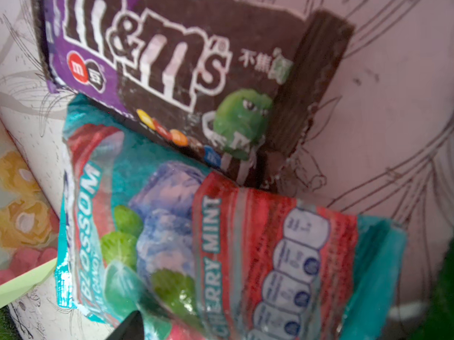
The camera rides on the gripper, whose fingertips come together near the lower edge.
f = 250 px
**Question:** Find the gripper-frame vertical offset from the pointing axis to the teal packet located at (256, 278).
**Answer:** up: 3.7cm

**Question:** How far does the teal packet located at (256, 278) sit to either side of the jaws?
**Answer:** right: 0.5cm

